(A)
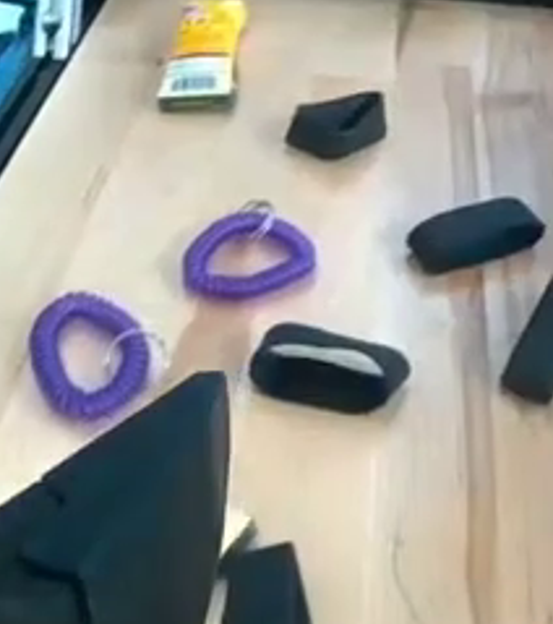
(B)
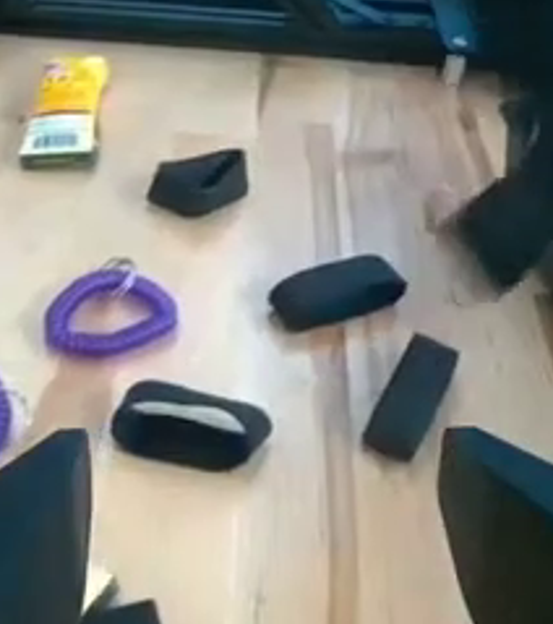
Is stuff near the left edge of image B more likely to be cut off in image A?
no
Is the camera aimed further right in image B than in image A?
yes
